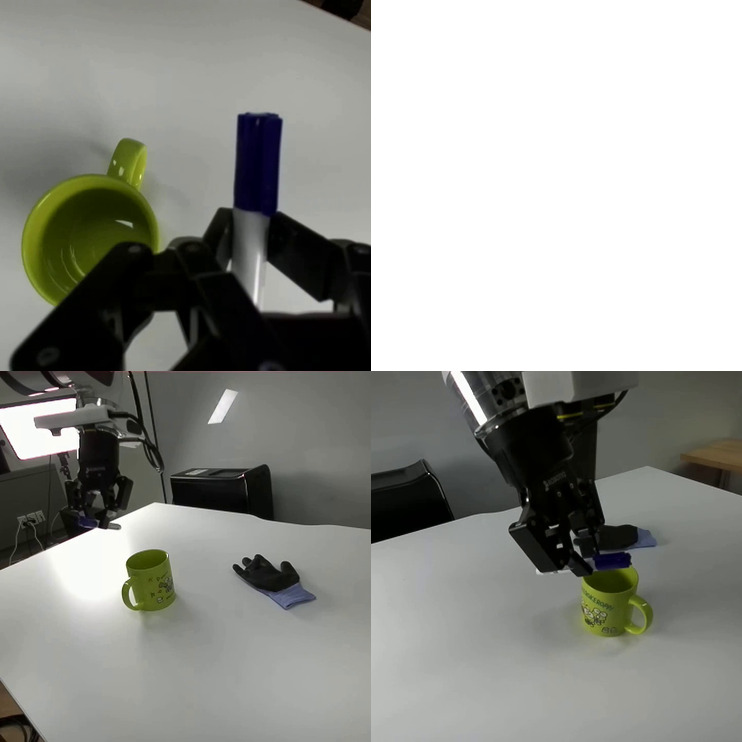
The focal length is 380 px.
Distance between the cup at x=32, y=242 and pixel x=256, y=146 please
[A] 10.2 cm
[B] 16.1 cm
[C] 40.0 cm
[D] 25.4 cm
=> [B]
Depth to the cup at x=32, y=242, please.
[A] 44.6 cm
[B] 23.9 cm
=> [B]
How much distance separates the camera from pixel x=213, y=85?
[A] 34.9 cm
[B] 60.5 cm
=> [A]
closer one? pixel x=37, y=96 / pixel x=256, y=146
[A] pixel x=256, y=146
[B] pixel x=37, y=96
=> [A]
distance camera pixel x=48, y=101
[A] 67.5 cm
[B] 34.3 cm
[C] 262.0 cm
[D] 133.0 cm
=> [B]
